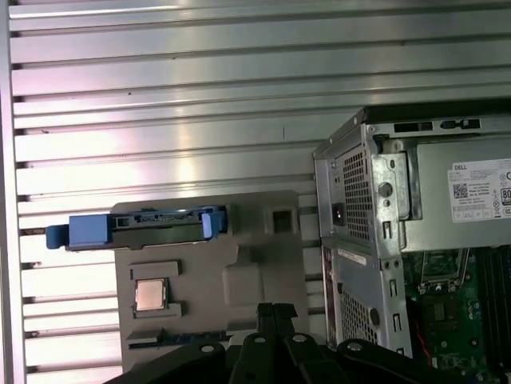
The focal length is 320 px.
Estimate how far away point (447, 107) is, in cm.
21.3
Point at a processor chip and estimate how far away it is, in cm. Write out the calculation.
Position in the image: (152, 291)
Edges: (135, 296), (165, 293)
Span in pixels = √((165 - 135)² + (296 - 293)²) = 30 px
Actual span ≈ 3.4 cm
Distance = focal length × actual span / span in pixels = 320 × 3.4 / 30 = 36.3 cm
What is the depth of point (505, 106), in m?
0.21
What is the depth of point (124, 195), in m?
0.38
